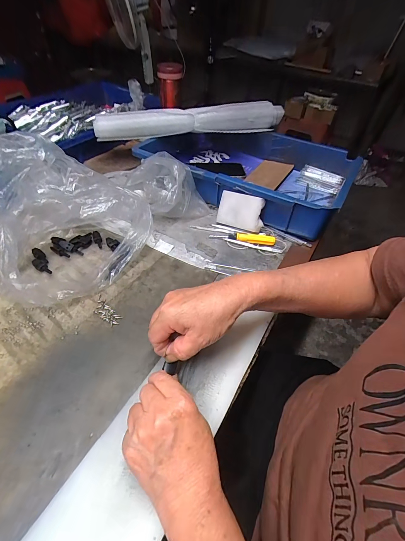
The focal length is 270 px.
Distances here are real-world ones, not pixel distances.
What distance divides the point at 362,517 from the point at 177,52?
1.987 metres

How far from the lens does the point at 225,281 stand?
28.1 centimetres

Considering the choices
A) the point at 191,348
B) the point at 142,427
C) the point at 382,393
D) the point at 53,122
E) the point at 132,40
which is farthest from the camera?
the point at 132,40

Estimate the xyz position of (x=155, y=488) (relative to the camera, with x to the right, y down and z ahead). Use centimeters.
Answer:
(-3.7, 17.3, 21.6)

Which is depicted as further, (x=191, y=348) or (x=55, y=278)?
(x=55, y=278)

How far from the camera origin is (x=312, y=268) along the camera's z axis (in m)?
0.310

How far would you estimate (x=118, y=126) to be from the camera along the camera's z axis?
1.880 ft

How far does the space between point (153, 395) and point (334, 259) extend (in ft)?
0.827

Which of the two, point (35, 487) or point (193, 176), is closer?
point (35, 487)

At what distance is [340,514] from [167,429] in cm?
13.1

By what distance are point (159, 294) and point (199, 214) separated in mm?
214

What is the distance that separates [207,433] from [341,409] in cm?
11.7

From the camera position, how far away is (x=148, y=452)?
221 mm

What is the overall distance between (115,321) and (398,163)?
206.8 cm

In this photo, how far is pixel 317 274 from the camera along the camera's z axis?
0.304 m

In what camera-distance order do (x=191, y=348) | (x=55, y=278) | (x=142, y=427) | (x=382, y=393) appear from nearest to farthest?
1. (x=382, y=393)
2. (x=142, y=427)
3. (x=191, y=348)
4. (x=55, y=278)

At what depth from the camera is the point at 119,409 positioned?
288 mm

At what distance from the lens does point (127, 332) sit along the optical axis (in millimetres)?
356

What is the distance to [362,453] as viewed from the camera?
187 millimetres

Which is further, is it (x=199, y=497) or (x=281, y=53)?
(x=281, y=53)

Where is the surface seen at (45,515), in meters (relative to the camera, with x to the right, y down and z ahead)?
(-0.132, 0.205, 0.228)

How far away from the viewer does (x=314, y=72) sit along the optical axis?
144.6 centimetres

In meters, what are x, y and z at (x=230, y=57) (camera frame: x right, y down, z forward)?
(0.160, -1.231, 1.581)
